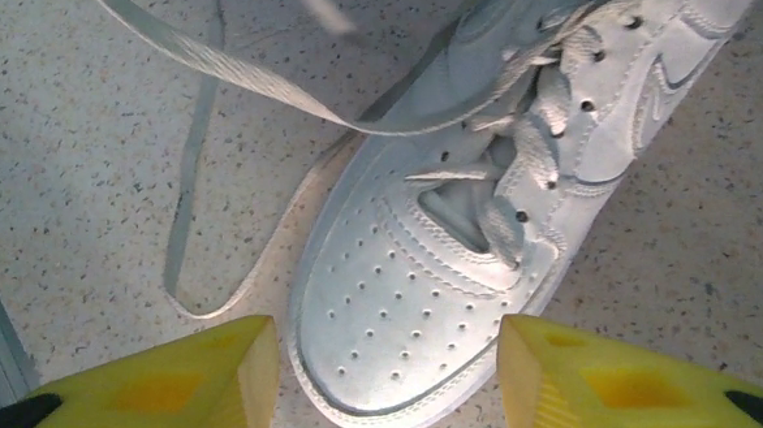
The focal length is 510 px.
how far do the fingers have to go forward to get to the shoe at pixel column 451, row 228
66 mm
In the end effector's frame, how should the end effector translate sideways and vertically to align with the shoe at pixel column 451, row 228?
right 21 mm, down 20 mm
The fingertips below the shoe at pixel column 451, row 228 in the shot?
yes
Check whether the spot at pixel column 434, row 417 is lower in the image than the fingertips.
yes
